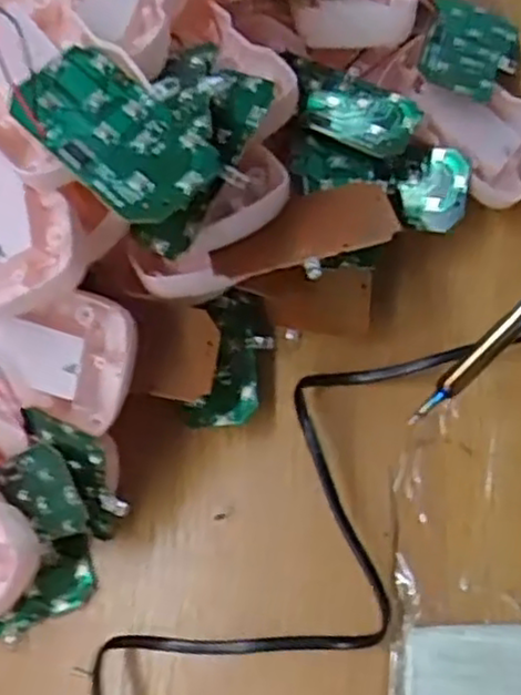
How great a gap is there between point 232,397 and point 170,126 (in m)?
0.129

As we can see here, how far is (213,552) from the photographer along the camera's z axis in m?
0.331

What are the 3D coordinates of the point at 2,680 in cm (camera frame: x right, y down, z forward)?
(-10.8, 14.1, 32.7)

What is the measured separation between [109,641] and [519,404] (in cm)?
20.4

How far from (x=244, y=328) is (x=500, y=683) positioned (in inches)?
7.22

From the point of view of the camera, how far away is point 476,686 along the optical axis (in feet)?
0.956

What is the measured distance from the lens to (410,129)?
0.322 metres

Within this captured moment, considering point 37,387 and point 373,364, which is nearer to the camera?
point 37,387

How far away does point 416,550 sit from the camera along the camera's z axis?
0.317m

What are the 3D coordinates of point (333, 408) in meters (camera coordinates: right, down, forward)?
(0.034, 0.028, 0.344)

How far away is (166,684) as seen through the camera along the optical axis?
314 mm

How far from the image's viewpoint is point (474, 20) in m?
0.363

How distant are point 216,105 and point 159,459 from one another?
0.515 feet

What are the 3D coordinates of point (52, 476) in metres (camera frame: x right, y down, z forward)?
(-0.080, 0.051, 0.303)

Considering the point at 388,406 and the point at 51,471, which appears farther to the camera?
the point at 388,406

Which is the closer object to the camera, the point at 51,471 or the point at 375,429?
the point at 51,471

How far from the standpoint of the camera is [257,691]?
0.308 meters

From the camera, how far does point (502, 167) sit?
0.350m

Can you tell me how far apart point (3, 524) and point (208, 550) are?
85 mm

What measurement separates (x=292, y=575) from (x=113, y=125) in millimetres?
193

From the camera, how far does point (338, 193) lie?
1.024ft
